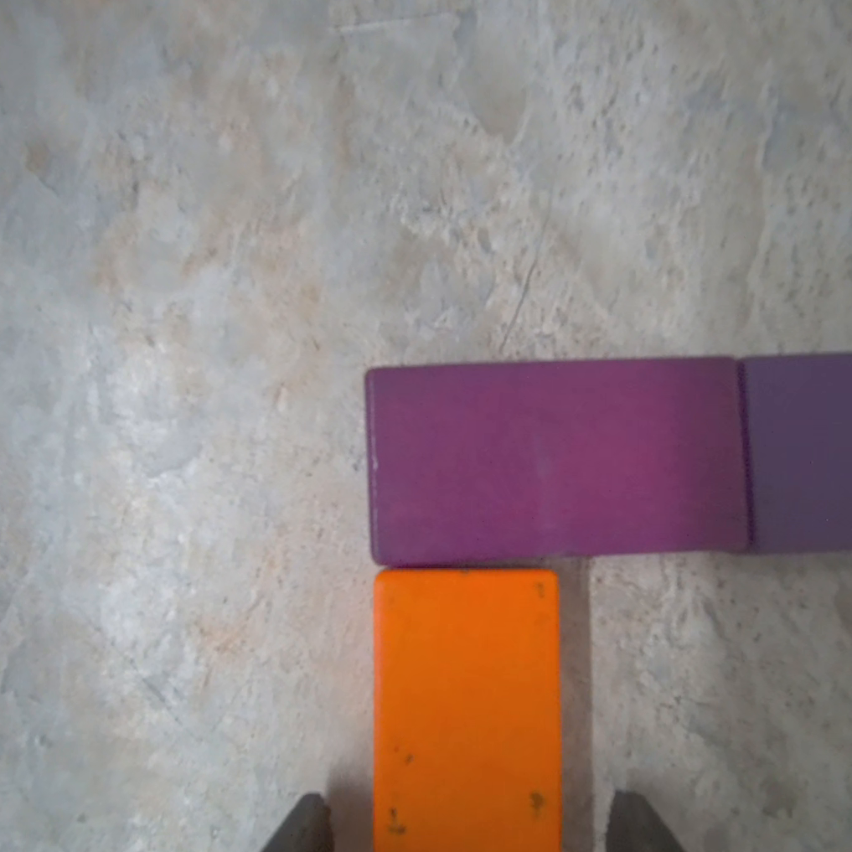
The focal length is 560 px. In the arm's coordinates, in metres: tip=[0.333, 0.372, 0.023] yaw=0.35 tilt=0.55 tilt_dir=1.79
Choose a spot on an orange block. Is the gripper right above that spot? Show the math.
Orange block: at (466, 748)
Where the gripper would land: (470, 818)
Error right in the image ≈ -0.002 m
Error up in the image ≈ 0.015 m
Image right, in the arm's axes = (cos(yaw), sin(yaw)) = (cos(0.35), sin(0.35)) = (0.939, 0.343)
Image up, in the arm's axes = (-sin(yaw), cos(yaw)) = (-0.343, 0.939)
Move = error right × image right + error up × image up = -0.002 × (0.939, 0.343) + 0.015 × (-0.343, 0.939) = (-0.007, 0.013) m
New position = tip + move = (0.333, 0.372) + (-0.007, 0.013) = (0.326, 0.385) m
Distance to move = √((-0.007)² + 0.013²) = 0.015 m
Lined up (within 0.02 m)? 0.015 < 0.02, so yes
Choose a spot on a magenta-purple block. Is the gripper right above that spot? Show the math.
Magenta-purple block: at (557, 460)
Where the gripper would land: (470, 818)
Error right in the image ≈ 0.013 m
Error up in the image ≈ 0.056 m
Image right, in the arm's axes = (cos(yaw), sin(yaw)) = (cos(0.35), sin(0.35)) = (0.939, 0.343)
Image up, in the arm's axes = (-sin(yaw), cos(yaw)) = (-0.343, 0.939)
Move = error right × image right + error up × image up = 0.013 × (0.939, 0.343) + 0.056 × (-0.343, 0.939) = (-0.007, 0.057) m
New position = tip + move = (0.333, 0.372) + (-0.007, 0.057) = (0.326, 0.429) m
Distance to move = √((-0.007)² + 0.057²) = 0.057 m
Lined up (within 0.02 m)? 0.057 ≥ 0.02, so no
